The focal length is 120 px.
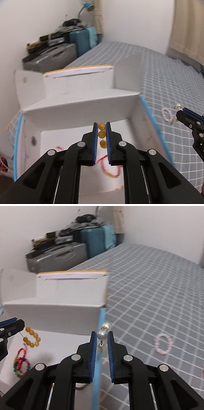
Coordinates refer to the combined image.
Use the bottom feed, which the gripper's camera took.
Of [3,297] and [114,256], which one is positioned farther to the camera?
[114,256]

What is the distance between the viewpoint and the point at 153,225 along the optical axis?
0.818m

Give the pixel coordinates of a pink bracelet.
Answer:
(163, 343)

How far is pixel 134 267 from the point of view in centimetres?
74.6

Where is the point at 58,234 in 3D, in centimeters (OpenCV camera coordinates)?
(-35.6, -60.4, 76.7)

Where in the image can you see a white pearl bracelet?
(103, 335)

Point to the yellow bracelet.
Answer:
(32,339)

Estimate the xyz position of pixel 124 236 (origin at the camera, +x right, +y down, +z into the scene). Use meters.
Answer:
(0.246, -0.781, 1.088)

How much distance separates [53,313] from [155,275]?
0.637m

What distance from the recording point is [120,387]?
0.228m

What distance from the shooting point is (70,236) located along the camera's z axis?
0.757m

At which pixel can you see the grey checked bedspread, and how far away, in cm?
(176,297), 50.2 cm

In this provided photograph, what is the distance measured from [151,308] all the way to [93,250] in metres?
0.731

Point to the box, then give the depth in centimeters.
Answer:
(55,314), 28.7 centimeters

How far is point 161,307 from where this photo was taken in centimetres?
44.4

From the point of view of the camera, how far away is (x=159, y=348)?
11.90 inches

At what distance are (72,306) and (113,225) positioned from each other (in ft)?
3.523

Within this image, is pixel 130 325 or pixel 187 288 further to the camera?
pixel 187 288

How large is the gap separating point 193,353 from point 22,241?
1171mm

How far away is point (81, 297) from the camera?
0.491m

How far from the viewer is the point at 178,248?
0.804 meters

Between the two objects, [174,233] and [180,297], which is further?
[174,233]
